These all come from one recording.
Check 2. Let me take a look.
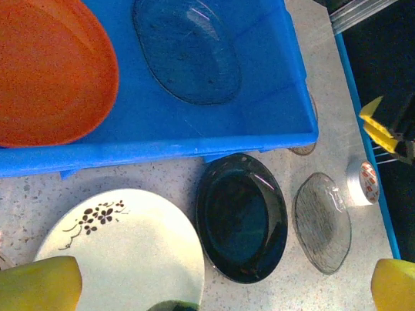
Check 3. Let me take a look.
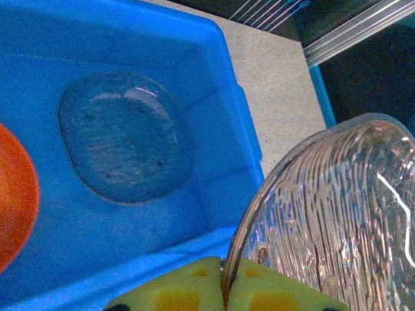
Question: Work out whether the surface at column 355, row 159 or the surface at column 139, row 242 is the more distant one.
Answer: the surface at column 139, row 242

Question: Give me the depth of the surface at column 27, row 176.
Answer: about 25.1 centimetres

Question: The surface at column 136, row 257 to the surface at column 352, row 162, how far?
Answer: about 23.7 centimetres

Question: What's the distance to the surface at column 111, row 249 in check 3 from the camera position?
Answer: about 29.4 centimetres

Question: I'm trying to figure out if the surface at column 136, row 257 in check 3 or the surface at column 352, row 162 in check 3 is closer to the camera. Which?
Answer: the surface at column 352, row 162 in check 3

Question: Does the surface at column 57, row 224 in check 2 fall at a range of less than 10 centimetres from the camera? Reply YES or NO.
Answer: NO

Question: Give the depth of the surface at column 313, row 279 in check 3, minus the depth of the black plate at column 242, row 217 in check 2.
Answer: -22.4 centimetres

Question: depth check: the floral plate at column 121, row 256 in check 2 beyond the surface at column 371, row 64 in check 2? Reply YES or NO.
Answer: NO

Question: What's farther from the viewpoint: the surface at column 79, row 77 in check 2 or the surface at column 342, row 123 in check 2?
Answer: the surface at column 342, row 123 in check 2

